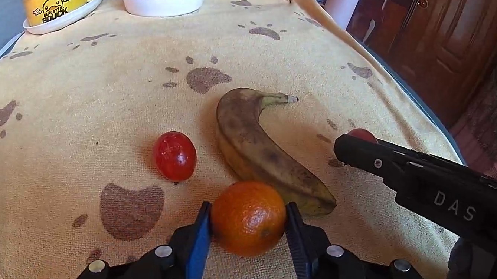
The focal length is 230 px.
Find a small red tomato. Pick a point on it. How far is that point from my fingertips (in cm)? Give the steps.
Where the fingertips would meet: pixel (247, 211), depth ≈ 13.1 cm
Small red tomato: pixel (175, 156), depth ≈ 12.2 cm
Forward = object depth - fingertip depth = 12.2 - 13.1 = -0.9 cm
Right of the fingertips ≈ -4.0 cm
Down from the fingertips ≈ -3.2 cm
Distance = sqrt(forward^2 + right^2 + down^2) = sqrt((-0.9)^2 + (-4.0)^2 + (-3.2)^2) = 5.2 cm
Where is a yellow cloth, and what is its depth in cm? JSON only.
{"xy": [101, 102], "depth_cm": 16.4}
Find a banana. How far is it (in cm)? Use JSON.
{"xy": [265, 150], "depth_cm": 13.3}
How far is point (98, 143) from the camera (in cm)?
14.1
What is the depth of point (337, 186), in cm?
15.8
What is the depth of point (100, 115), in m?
0.16
